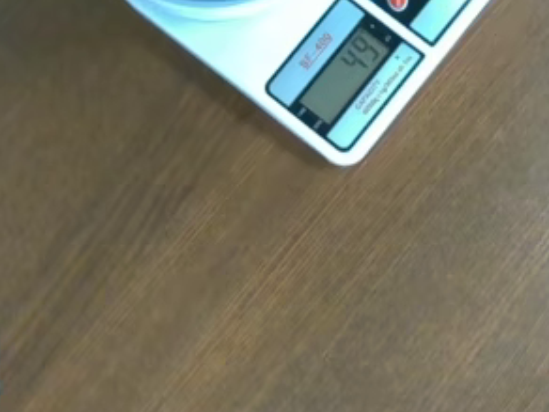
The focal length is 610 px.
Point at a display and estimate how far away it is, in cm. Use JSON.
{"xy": [363, 51], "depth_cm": 32.2}
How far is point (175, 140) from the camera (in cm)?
34.3
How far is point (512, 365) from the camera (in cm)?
29.9
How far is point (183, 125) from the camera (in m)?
0.344
